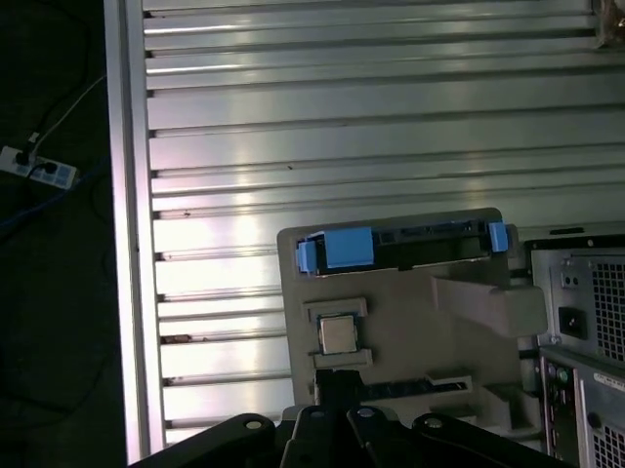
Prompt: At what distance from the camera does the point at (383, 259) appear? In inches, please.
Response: 8.6 inches

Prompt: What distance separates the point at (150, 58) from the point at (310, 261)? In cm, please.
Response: 30.2 centimetres

